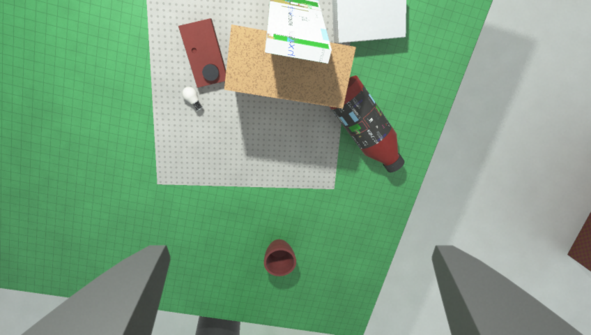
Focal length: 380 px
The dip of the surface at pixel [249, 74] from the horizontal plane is 0°.
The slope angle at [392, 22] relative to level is 0°.
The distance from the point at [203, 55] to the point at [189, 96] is 5.9 cm.
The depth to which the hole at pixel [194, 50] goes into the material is 0.4 cm.
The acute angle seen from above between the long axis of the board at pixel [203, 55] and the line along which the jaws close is 78°.
